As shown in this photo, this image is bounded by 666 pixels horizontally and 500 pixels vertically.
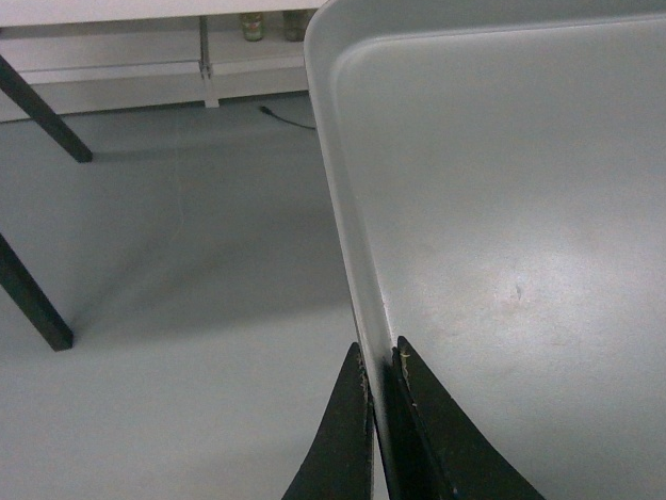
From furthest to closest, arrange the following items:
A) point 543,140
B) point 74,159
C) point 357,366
point 74,159 > point 543,140 > point 357,366

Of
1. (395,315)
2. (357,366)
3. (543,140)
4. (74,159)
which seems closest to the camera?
(357,366)

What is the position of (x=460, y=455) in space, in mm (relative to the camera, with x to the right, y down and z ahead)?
(19, 31, 64)

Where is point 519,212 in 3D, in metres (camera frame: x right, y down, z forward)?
(0.053, -0.011, 0.121)

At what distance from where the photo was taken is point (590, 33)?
0.519ft

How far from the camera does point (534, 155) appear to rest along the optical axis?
13.1cm

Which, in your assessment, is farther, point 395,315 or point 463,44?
point 463,44

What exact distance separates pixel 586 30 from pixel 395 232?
0.382 ft

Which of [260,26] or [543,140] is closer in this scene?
[543,140]

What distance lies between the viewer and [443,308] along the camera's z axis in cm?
10.7

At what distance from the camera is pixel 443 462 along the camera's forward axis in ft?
0.21

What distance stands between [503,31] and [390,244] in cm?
10.0

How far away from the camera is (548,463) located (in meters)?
0.09

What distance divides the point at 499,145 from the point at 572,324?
59 mm

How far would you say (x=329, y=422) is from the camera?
2.79 inches

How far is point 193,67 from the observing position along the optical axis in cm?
121.3

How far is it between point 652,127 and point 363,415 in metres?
0.14

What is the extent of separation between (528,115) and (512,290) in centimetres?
6.4

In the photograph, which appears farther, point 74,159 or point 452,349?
point 74,159

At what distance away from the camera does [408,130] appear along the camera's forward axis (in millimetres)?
136

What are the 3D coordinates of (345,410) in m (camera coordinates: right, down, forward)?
(0.002, 0.028, 0.073)

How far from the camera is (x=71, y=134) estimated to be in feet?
3.65

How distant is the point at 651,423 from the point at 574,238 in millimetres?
49
